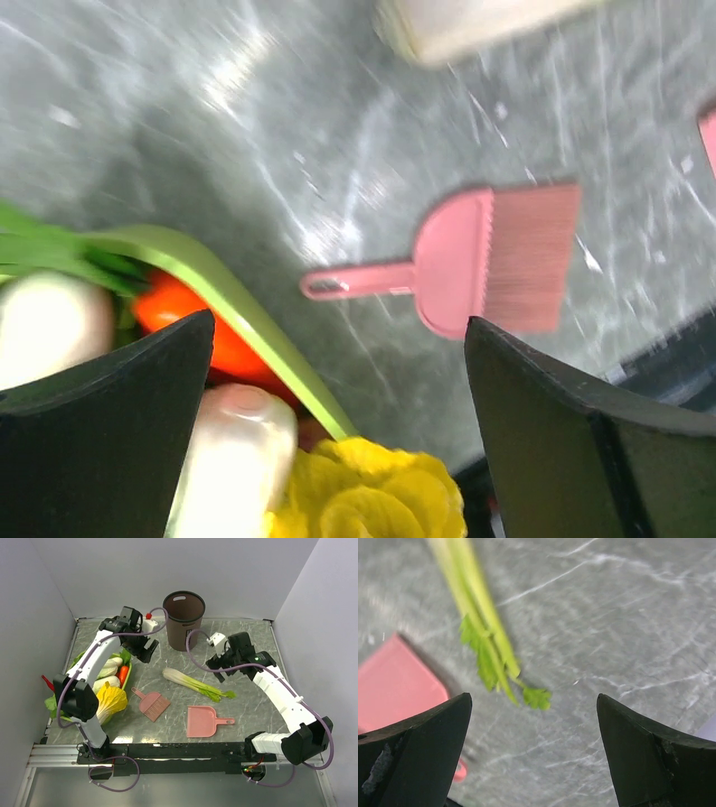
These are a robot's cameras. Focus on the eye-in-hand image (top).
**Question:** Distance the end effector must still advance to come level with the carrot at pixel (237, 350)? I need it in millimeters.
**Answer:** 44 millimeters.

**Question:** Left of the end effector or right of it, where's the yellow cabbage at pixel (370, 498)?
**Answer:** Right.

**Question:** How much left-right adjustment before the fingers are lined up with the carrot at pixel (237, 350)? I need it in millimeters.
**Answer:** 63 millimeters left.

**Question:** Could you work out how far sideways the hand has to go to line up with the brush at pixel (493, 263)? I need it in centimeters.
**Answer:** 10.4 centimeters right.

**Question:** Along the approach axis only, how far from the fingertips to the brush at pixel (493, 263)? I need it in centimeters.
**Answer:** 12.8 centimeters.

